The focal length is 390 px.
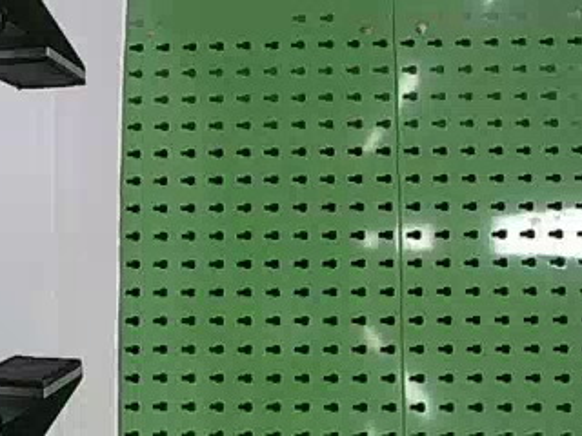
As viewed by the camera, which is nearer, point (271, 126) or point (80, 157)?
point (80, 157)

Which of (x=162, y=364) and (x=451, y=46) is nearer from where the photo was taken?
(x=162, y=364)

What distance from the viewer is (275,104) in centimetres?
71.4

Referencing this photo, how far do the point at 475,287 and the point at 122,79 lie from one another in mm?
738

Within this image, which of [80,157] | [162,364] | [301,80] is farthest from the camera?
[301,80]

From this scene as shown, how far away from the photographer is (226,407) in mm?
674

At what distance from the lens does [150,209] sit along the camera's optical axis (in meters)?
0.692

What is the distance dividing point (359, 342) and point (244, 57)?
553mm

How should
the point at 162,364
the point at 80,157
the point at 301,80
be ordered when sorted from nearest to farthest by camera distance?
the point at 80,157
the point at 162,364
the point at 301,80

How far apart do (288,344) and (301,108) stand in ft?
1.386

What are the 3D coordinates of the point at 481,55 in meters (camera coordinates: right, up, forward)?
(0.346, 0.297, 0.735)

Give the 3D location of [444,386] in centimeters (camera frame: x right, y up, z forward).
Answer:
(26.6, -29.2, 69.2)

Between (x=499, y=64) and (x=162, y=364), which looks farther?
(x=499, y=64)

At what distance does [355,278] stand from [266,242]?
0.169 meters

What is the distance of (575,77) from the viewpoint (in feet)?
2.417

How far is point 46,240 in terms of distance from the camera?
0.582 m

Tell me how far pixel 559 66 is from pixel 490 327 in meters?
0.489

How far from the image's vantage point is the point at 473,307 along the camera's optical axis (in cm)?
70.2

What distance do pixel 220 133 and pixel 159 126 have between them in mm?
116

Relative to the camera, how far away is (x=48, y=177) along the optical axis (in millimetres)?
596

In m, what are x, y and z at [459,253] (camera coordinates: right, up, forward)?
(0.295, -0.063, 0.707)

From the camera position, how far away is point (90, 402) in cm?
60.5

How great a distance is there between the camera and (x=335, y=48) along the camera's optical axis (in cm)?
72.7
